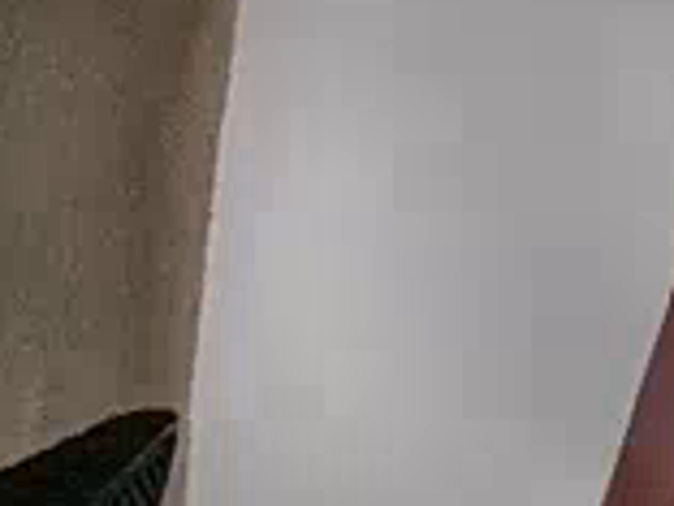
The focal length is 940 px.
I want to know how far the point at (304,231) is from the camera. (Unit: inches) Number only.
15.6

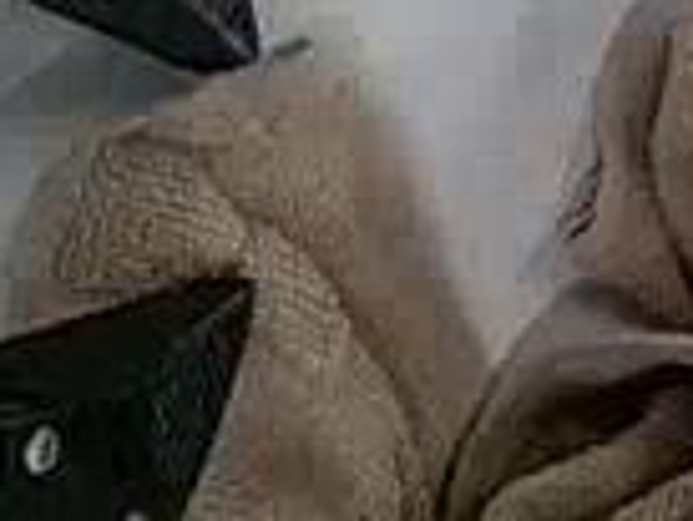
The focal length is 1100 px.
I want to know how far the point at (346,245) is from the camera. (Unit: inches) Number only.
8.7

